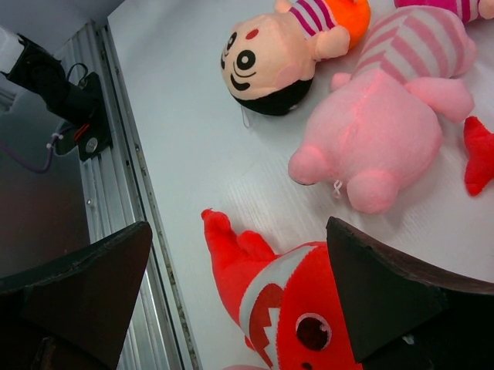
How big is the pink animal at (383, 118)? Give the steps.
Actual size ≈ 17.0 cm
Endpoints: (335, 183), (459, 18)
Size in the image = √((459 − 335)² + (183 − 18)²) = 206 px
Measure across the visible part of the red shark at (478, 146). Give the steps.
Actual size ≈ 6.3 cm
Endpoints: (478, 119), (478, 193)
Size in the image = 193 − 119 = 74 px
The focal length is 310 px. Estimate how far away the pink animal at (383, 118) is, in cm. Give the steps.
Distance from the camera = focal length × actual size / size in the image = 310 × 17.0 / 206 = 25.6 cm
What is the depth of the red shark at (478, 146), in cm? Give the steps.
Distance from the camera = focal length × actual size / size in the image = 310 × 6.3 / 74 = 26.4 cm
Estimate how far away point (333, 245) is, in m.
0.136
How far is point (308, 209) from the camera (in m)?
0.323
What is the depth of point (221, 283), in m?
0.282
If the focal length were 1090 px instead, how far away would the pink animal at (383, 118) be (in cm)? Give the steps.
Distance from the camera = focal length × actual size / size in the image = 1090 × 17.0 / 206 = 90.0 cm
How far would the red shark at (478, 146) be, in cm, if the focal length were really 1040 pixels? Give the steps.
Distance from the camera = focal length × actual size / size in the image = 1040 × 6.3 / 74 = 88.5 cm
